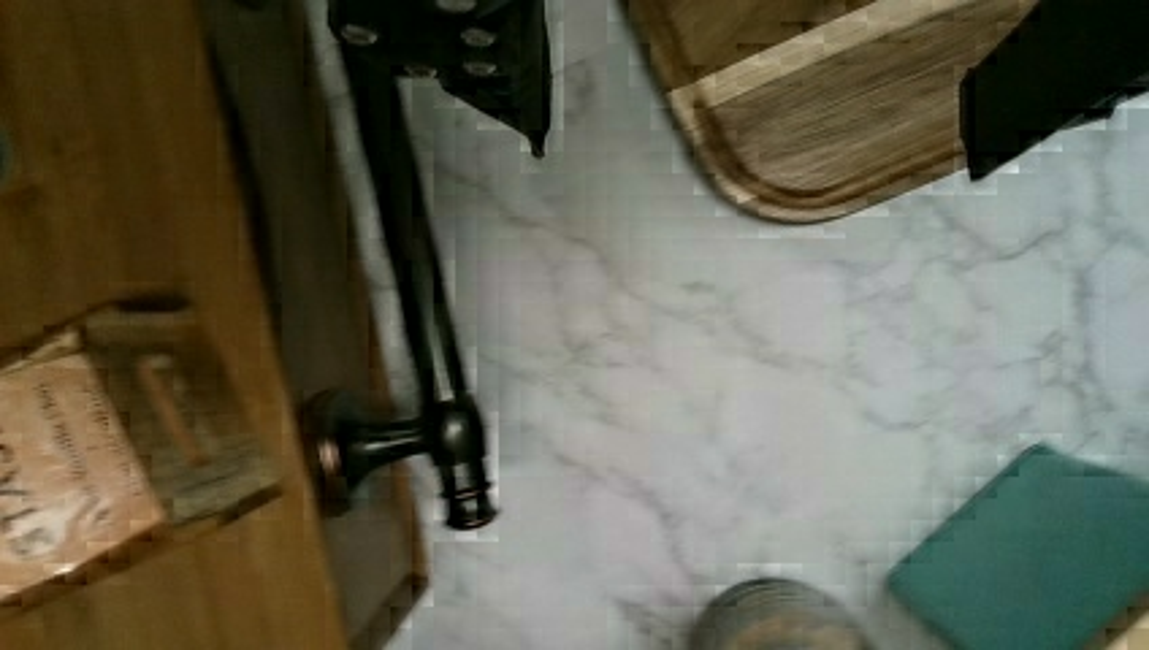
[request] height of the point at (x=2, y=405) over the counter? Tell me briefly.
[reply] It's 180 mm up.
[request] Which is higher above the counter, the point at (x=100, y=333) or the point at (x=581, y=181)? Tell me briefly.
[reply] The point at (x=100, y=333) is higher.
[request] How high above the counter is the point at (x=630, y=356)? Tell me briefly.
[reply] Its height is 0 mm.
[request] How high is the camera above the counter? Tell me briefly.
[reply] It's 432 mm up.
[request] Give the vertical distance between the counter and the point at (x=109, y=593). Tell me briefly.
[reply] It's 129 mm up.
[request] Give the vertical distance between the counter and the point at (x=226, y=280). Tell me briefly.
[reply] It's 132 mm up.
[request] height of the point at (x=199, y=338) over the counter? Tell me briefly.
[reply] Its height is 141 mm.
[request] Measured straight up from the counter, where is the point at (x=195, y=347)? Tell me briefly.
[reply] Its height is 145 mm.
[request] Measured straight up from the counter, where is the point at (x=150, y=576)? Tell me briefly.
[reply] Its height is 129 mm.
